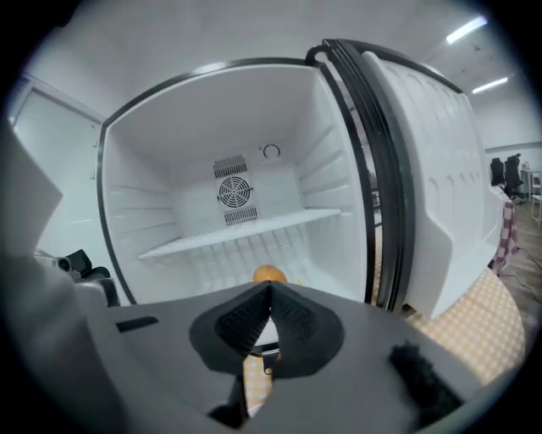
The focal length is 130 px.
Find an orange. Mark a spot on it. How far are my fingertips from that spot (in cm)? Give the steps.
Where the fingertips would meet: pixel (264, 276), depth: about 10.7 cm
Orange: pixel (268, 274), depth: about 23.2 cm
Ahead = object depth - fingertip depth = 23.2 - 10.7 = 12.5 cm
Right of the fingertips: about 0.1 cm
Down from the fingertips: about 5.7 cm
Distance = sqrt(ahead^2 + right^2 + down^2) = sqrt(12.5^2 + 0.1^2 + 5.7^2) = 13.7 cm
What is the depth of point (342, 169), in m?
0.163
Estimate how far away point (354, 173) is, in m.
0.145
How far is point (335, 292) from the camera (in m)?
0.218
